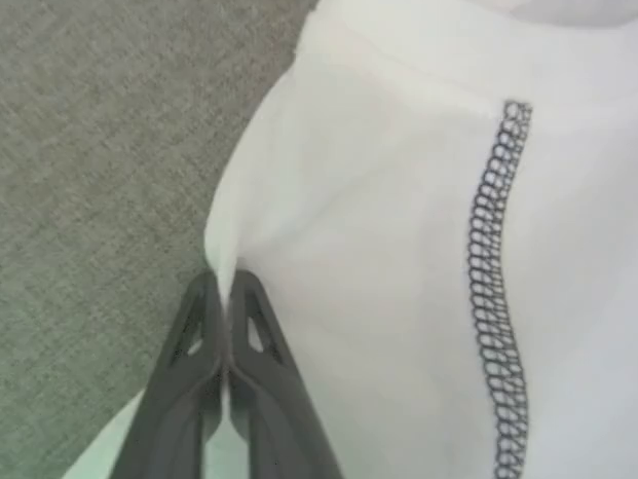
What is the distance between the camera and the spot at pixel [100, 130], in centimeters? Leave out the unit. 10.3
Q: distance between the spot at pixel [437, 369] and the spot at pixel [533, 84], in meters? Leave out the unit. 0.073
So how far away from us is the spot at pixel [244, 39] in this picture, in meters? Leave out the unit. 0.115
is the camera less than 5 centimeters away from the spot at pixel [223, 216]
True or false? false
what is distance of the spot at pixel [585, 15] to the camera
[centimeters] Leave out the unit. 14.0
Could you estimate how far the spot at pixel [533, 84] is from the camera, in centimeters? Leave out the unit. 13.2
